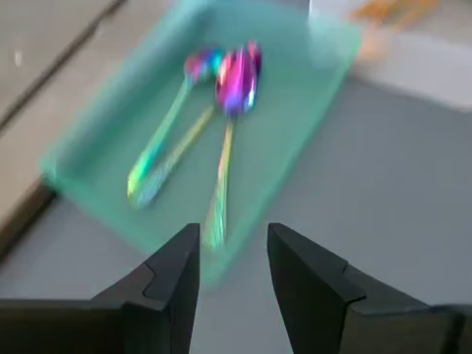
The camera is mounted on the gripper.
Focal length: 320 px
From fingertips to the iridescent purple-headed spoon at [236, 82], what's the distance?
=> ~24.4cm
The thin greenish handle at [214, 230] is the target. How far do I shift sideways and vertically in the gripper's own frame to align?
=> Left 0.1cm, down 8.5cm
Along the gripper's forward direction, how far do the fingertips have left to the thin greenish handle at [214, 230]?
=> ~15.8cm
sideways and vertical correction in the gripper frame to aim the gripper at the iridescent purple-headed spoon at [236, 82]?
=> Right 2.2cm, up 3.9cm
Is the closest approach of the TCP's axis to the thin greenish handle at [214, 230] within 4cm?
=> No
